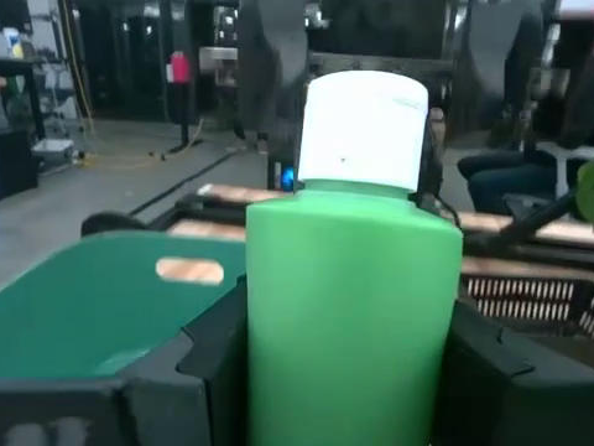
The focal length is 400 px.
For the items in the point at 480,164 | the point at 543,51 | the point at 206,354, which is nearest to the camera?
the point at 206,354

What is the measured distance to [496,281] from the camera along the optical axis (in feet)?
1.438

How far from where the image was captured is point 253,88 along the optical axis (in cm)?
18.0

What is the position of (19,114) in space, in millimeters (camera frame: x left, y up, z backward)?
(2568, 999, -3670)

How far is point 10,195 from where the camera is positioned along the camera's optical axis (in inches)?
124.57

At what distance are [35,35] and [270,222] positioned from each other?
4.655m

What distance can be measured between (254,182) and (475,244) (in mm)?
2895

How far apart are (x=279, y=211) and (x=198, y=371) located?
31 millimetres

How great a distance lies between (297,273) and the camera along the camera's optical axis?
0.238 feet

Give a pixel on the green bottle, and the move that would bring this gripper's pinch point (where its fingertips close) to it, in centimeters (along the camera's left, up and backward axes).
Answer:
(349, 309), offset (0.1, 0.5, 4.1)

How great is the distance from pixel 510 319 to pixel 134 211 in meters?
2.895

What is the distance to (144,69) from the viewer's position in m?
4.559

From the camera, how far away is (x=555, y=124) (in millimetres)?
191

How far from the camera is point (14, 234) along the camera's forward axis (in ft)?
8.337

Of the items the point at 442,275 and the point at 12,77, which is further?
the point at 12,77

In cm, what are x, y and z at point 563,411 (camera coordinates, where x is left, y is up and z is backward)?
(-3.3, -2.3, -4.9)

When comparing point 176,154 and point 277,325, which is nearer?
point 277,325

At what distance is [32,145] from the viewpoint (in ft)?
12.042
